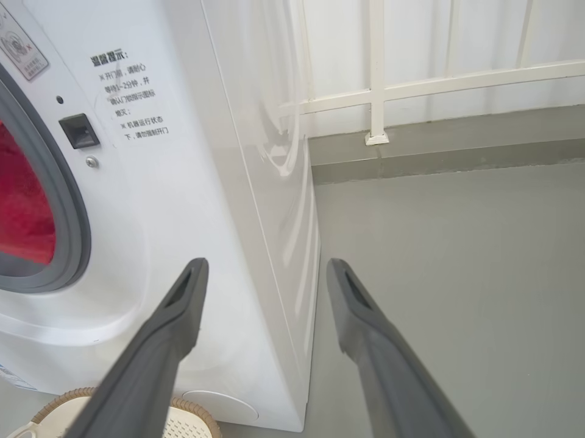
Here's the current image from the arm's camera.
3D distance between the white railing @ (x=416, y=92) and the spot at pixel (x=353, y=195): 40.1cm
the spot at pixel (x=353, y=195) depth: 100.2cm
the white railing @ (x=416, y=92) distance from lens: 105.5cm
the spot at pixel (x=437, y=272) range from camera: 67.8cm
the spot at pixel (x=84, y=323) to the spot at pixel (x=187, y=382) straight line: 15.3cm
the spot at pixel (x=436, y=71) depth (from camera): 106.0cm
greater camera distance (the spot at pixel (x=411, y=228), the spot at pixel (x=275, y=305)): the spot at pixel (x=411, y=228)
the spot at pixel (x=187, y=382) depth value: 36.3cm
